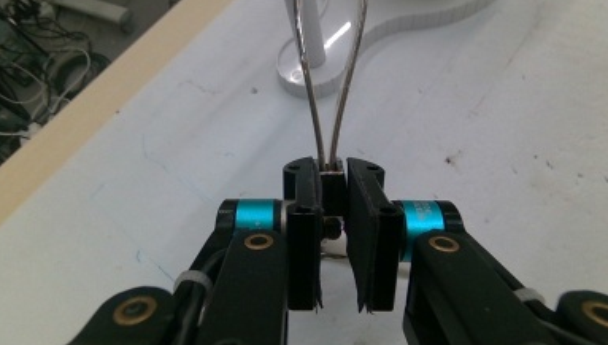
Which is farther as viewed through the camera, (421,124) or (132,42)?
(132,42)

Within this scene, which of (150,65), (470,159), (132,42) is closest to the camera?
(470,159)

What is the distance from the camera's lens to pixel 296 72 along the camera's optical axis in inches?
10.27

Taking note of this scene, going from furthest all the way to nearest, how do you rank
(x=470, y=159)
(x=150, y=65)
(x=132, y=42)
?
(x=132, y=42) → (x=150, y=65) → (x=470, y=159)

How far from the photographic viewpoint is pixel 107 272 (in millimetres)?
227

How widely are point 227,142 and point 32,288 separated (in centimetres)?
16.7

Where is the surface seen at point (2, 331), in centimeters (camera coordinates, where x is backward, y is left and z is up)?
(-21.8, 19.6, -10.3)

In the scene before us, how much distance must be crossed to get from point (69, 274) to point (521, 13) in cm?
38.0

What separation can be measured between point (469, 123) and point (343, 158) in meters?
0.086

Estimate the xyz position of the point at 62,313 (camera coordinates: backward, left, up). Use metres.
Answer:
(-0.218, 0.157, -0.092)

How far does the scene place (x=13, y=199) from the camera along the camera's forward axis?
284 mm

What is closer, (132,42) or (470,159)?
(470,159)

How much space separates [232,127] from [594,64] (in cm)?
25.6

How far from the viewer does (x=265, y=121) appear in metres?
0.262

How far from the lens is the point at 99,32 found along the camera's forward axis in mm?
1391

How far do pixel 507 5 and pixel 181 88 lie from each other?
0.270m

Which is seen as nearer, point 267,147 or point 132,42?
point 267,147

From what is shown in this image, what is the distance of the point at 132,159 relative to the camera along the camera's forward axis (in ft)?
0.872

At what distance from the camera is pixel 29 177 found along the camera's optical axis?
0.966 ft

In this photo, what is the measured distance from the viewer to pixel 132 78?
327 millimetres

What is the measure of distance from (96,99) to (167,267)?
0.204m

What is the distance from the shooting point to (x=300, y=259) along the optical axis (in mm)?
77

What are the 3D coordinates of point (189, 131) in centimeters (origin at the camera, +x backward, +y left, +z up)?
(-27.0, 9.1, 3.3)
